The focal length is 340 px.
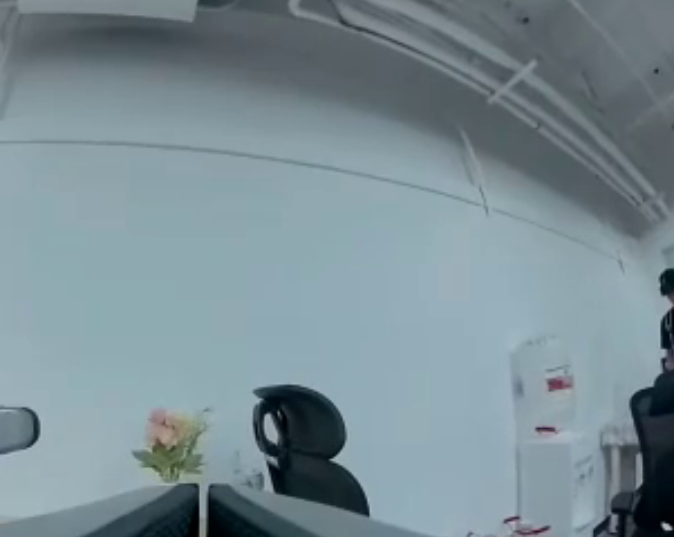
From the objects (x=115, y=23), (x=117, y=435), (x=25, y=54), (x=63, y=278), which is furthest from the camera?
(x=115, y=23)

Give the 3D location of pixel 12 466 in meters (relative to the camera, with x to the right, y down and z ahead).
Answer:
(-0.877, 0.559, 0.545)

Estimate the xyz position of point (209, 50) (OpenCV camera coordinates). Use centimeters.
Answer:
(-59.7, -122.1, 164.2)

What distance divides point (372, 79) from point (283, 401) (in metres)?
2.164

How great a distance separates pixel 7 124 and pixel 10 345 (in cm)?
97.5

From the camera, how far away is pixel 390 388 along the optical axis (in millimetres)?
1321

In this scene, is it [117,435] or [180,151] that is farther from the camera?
[180,151]

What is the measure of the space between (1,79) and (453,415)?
8.237ft

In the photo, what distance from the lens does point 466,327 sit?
168.3 centimetres

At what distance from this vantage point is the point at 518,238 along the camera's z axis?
2275 mm

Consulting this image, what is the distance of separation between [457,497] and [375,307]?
2.905ft

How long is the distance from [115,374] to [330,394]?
29.22 inches

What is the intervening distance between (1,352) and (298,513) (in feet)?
3.722

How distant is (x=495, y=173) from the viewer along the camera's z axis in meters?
2.464

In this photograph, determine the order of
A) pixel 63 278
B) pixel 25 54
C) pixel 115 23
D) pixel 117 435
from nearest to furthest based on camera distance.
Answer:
pixel 117 435 < pixel 63 278 < pixel 25 54 < pixel 115 23

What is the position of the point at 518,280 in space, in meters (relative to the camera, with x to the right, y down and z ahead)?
(1.087, 0.049, 2.086)

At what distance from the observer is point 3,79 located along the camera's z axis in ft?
3.169

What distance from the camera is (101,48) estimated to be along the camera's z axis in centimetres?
132.1

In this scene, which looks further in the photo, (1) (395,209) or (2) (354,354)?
(1) (395,209)

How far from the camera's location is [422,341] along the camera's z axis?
149.7 centimetres

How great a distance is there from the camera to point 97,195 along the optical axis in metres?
1.010

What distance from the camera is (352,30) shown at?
1.611 metres

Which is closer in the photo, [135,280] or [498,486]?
[135,280]
